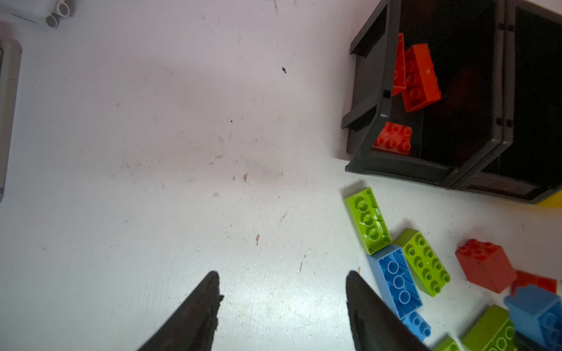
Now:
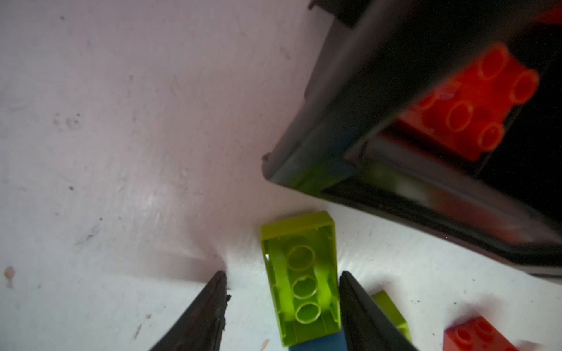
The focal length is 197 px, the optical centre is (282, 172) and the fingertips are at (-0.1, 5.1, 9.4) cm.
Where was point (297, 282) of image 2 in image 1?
[365, 218]
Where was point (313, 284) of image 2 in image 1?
[372, 218]
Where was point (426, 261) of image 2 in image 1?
[420, 207]
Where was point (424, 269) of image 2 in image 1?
[422, 212]
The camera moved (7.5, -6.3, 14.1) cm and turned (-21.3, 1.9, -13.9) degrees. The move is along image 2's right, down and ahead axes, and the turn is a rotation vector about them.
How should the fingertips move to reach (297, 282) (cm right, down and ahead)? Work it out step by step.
Match in image 1: (365, 218)
Lens distortion: small
With the camera's turn undone = (365, 218) rotated by (21.3, -1.9, 13.9) degrees = (351, 161)
Parallax in y = 161 − 282 = -121 px
Pixels from centre = 161 − 172 = -11 px
Depth = (focal length × move down − pixels from centre × move ahead) / parallax = (197 × (-6.3) − (-11) × 14.1) / (-121) = (-1241.1 − (-155.1)) / (-121) = -1086 / (-121) = 9.0 cm
Right of the camera ≈ 0.7 cm
Down from the camera ≈ 4.7 cm
Offset = (right, down, depth) − fingertips = (0.7, 4.7, 9.0) − (-0.1, 5.1, 9.4) = (0.8, -0.4, -0.4) cm
If I closed now, would that point be between the fingertips? yes
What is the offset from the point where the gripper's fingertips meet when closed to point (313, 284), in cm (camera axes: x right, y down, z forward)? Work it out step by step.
Match in image 1: (372, 218)
Lens distortion: small
With the camera's turn undone = (372, 218) rotated by (21.3, -1.9, 13.9) degrees = (357, 163)
Parallax in y = 163 − 284 = -121 px
Pixels from centre = 163 − 172 = -9 px
Depth = (focal length × move down − pixels from centre × move ahead) / parallax = (197 × (-6.3) − (-9) × 14.1) / (-121) = (-1241.1 − (-126.9)) / (-121) = -1114.2 / (-121) = 9.2 cm
Right of the camera ≈ 1.5 cm
Down from the camera ≈ 4.9 cm
Offset = (right, down, depth) − fingertips = (1.5, 4.9, 9.2) − (-0.1, 5.1, 9.4) = (1.6, -0.2, -0.2) cm
If I closed now, would that point be between the fingertips? yes
